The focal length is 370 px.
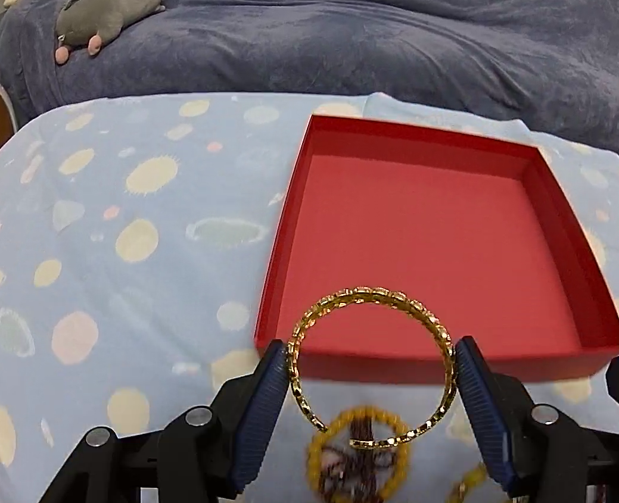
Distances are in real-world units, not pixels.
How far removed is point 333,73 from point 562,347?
778 mm

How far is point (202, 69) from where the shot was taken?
2.664 feet

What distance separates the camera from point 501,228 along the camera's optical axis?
1.002 ft

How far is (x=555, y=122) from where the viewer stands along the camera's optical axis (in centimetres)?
79.1

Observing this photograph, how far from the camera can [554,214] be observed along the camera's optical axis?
280mm

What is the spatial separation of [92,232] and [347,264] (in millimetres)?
242

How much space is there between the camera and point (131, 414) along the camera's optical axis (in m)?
0.205

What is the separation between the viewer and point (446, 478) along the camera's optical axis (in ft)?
0.577

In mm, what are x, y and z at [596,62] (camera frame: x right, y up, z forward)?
(910, 636, 808)

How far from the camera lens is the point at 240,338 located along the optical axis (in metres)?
0.243

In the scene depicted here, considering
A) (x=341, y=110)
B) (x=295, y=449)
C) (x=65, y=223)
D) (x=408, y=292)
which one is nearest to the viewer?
(x=295, y=449)

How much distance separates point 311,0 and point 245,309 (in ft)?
3.713

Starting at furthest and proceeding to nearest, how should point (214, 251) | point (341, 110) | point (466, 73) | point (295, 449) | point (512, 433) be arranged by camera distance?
point (466, 73) → point (341, 110) → point (214, 251) → point (295, 449) → point (512, 433)

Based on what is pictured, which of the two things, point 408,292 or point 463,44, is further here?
point 463,44

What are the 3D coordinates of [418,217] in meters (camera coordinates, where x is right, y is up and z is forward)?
(0.096, 0.030, 0.314)

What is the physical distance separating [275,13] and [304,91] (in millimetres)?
329

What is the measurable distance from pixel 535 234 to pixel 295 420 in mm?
270

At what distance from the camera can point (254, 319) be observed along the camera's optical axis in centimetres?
25.2

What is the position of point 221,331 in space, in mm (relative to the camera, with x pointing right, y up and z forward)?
(-62, -55, 246)

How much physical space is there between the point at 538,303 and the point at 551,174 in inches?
5.21

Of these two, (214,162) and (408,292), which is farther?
(214,162)

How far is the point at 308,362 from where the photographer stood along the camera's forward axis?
198 millimetres

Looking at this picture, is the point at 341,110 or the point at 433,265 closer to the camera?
the point at 433,265
